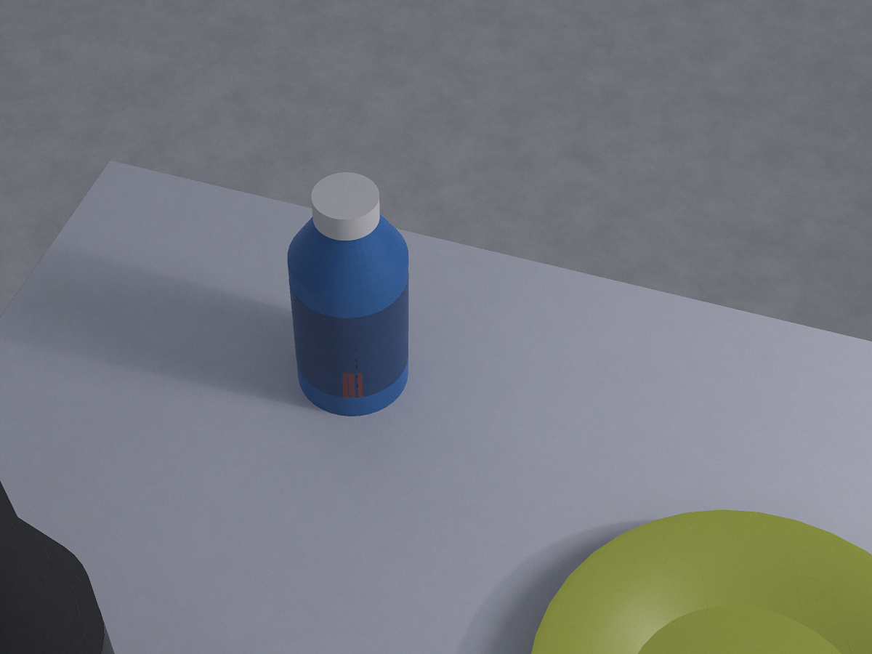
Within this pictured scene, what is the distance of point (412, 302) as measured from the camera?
0.735 meters

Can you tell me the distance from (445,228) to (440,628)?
152.5 cm

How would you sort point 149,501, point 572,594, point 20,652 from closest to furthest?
1. point 20,652
2. point 572,594
3. point 149,501

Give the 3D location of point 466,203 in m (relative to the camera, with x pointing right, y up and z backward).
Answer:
(0.047, 0.191, -2.144)

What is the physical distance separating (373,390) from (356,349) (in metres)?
0.034

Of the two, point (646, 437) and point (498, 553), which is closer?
point (498, 553)

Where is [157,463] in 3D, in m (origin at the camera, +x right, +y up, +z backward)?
(-0.134, -0.065, -0.665)

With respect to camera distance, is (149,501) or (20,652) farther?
(149,501)

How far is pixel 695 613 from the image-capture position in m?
0.612

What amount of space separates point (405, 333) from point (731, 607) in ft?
0.646

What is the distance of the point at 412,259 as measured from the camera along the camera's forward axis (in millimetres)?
756

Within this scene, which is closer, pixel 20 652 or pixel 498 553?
pixel 20 652

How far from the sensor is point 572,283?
74.7 centimetres

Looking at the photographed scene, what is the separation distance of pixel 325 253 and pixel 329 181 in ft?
0.106

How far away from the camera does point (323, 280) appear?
0.619 meters

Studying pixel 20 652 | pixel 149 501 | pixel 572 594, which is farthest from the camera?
pixel 149 501

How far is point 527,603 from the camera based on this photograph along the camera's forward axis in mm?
619

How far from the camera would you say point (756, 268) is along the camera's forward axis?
81.29 inches

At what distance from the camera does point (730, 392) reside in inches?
27.53

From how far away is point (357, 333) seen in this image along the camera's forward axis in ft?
2.094

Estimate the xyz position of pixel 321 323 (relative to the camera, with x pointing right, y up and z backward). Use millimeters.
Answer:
(-53, 2, -636)

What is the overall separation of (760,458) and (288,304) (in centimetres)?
25.4

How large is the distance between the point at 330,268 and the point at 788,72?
1.912 m
